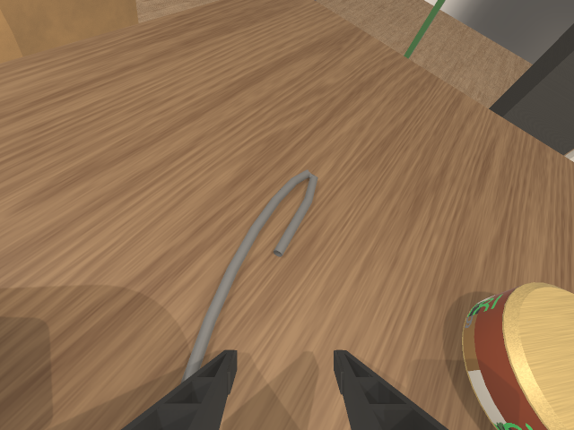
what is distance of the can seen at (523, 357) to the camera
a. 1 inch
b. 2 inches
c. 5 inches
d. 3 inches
c
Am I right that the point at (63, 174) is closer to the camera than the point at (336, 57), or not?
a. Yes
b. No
a
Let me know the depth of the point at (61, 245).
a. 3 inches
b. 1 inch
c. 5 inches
c
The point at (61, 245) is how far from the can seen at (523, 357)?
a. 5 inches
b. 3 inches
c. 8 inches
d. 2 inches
c
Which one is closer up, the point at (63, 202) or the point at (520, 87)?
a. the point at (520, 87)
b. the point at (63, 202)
b
